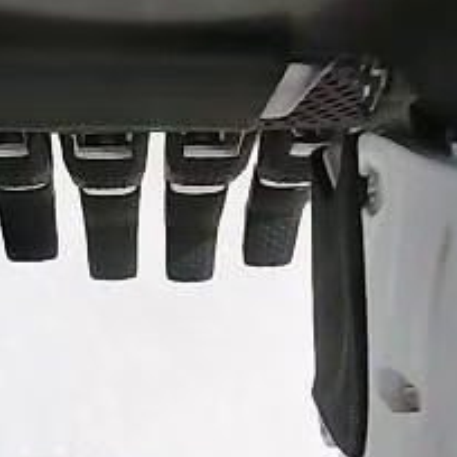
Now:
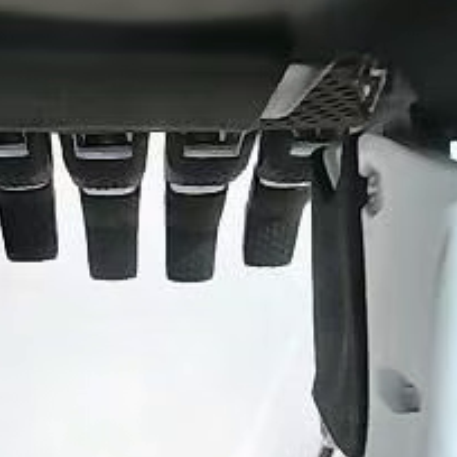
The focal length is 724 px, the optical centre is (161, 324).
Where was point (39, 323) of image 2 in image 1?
[272, 419]
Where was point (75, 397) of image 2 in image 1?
out of view
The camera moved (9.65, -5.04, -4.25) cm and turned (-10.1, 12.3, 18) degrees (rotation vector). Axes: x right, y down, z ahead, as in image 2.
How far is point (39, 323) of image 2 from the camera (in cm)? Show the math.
Match in image 1: (272, 419)
Lens distortion: small
Corrected for the turn = (272, 419) rotated by (10.1, -12.3, -18) degrees = (121, 278)
Parallax in x = 121 − 39 = 82 px
Pixels from centre = 121 − 161 = -40 px
Depth = (focal length × move right − pixels from centre × move ahead) / parallax = (724 × 9.65 − (-40) × (-4.25)) / 82 = (6986.6 − 170) / 82 = 6816.6 / 82 = 83.1 cm
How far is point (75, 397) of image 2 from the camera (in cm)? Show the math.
Match in image 1: out of view, so can't triangulate
Depth ≈ 83.2 cm
